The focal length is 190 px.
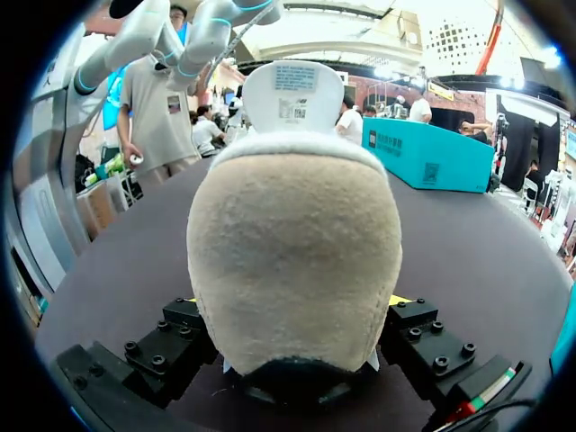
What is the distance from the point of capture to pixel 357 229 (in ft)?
0.16

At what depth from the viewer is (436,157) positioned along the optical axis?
0.30 m

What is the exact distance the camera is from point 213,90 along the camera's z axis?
3.18 meters

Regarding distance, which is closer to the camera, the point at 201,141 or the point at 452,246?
the point at 452,246

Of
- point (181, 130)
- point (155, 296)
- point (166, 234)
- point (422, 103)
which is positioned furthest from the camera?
point (422, 103)

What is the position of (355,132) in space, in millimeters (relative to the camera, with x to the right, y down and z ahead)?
(667, -1096, 2100)

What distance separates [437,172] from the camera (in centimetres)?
32.2

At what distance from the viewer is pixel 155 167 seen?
698mm

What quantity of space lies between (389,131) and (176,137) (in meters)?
0.92

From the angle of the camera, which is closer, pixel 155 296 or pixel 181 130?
pixel 155 296

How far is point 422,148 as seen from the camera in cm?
30.3

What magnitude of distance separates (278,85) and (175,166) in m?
0.94

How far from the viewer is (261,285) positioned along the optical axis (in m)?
0.05

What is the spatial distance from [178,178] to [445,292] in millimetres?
623

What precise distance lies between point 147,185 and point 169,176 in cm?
13.3

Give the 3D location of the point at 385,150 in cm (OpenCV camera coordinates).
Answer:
(23.0, -19.2, 45.5)

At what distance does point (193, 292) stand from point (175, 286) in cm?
2.2

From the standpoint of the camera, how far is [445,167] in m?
0.32

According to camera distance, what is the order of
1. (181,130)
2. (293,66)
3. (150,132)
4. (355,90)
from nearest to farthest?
1. (293,66)
2. (150,132)
3. (181,130)
4. (355,90)

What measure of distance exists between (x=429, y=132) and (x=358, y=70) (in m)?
6.28

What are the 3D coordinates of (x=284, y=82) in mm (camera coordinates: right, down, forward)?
(-10, -89, 97)

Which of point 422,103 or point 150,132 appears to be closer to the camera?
point 150,132

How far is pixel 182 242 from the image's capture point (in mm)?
204
